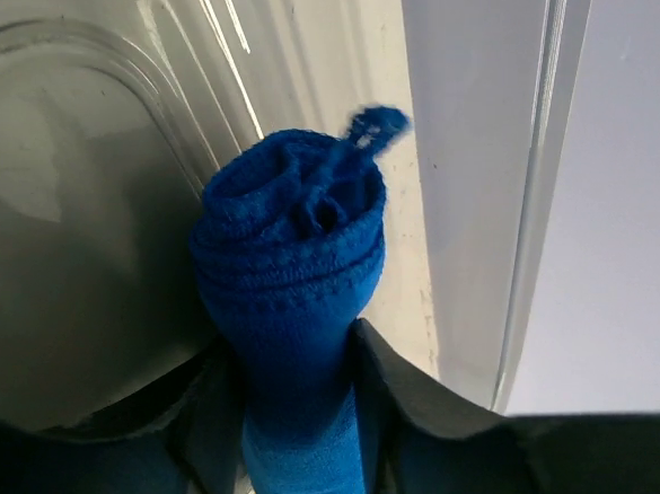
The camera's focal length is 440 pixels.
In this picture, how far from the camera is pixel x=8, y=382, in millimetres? 98 mm or so.
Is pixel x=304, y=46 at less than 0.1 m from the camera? no
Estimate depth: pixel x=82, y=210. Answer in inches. Somewhere near 4.1 in.
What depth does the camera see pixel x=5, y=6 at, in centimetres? Roughly 8.2 cm from the viewpoint.
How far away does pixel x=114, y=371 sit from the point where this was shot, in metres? Depth: 0.123 m.
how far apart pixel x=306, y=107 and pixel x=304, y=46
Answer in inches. roughly 0.8 in
